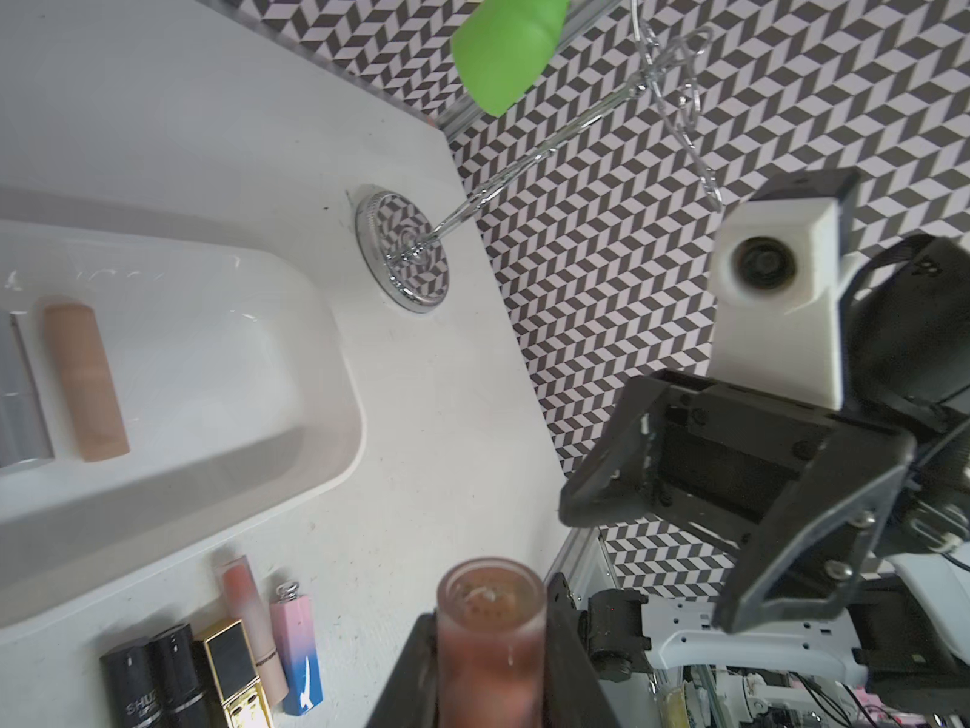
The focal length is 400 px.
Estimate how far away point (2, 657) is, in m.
0.20
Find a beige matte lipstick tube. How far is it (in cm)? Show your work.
Pixel: (69, 320)
Opposite edges: (63, 303), (107, 459)
Size in pixels = sqrt((107 - 63)**2 + (459 - 303)**2) = 162 px
Actual size ~ 9.1 cm
Depth = focal length * actual size / size in pixels = 400 * 9.1 / 162 = 22.5 cm
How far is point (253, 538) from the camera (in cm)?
30.2
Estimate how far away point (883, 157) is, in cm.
51.7
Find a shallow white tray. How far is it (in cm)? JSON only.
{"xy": [235, 390], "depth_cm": 32.0}
